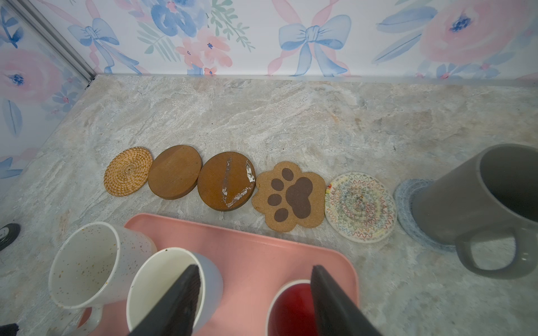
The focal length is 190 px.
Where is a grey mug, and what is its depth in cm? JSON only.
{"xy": [478, 197], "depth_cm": 18.8}
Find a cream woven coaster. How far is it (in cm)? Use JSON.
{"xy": [360, 207], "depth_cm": 30.2}
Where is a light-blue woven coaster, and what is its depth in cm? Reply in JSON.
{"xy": [405, 209], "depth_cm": 29.1}
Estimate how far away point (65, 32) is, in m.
0.51
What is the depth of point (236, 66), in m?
0.49
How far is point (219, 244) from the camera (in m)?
0.31
